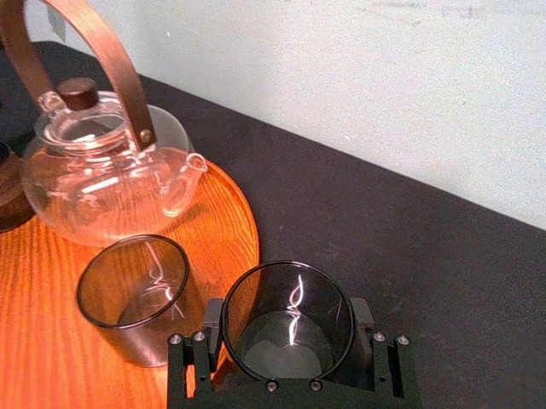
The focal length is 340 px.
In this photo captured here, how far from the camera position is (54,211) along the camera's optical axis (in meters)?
0.262

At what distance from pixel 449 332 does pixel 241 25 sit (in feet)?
1.224

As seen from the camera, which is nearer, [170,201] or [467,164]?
[170,201]

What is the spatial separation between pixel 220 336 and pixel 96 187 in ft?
0.530

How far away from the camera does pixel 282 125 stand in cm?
44.0

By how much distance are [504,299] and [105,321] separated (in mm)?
283

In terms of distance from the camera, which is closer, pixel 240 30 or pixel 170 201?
pixel 170 201

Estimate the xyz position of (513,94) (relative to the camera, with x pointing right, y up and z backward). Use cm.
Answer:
(18.8, 9.1, -26.2)

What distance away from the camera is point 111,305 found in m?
0.229

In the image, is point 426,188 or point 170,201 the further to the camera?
point 426,188

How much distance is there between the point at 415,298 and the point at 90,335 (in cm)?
23.9

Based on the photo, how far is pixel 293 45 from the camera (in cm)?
35.9

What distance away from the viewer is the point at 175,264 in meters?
0.232

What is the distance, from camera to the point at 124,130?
0.842 ft

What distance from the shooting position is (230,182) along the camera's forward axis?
1.085 feet

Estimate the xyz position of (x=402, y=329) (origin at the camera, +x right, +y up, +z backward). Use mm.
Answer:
(89, -84, -235)

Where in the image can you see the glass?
(290,340)

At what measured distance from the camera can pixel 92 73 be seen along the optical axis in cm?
58.4
